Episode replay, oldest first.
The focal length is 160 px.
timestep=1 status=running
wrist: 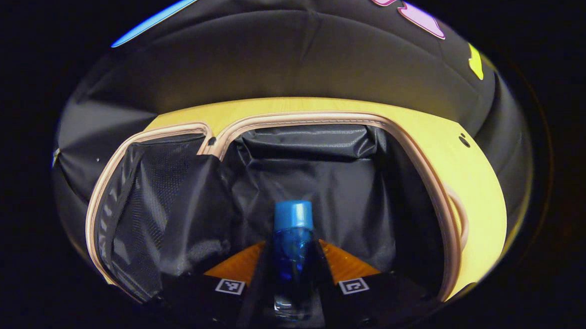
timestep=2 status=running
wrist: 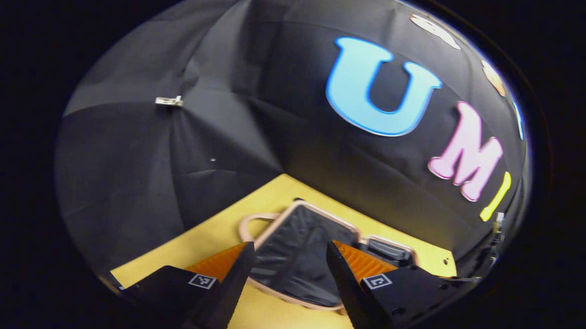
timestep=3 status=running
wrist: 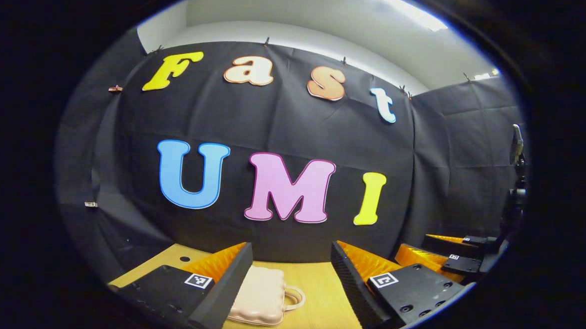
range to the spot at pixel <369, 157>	74.7 centimetres
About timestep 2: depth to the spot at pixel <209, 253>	25.4 centimetres
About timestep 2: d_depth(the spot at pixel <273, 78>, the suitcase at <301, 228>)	7.3 centimetres
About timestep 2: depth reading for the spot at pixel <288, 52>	39.8 centimetres
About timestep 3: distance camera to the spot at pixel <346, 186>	70.3 centimetres
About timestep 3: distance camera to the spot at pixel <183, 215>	58.5 centimetres
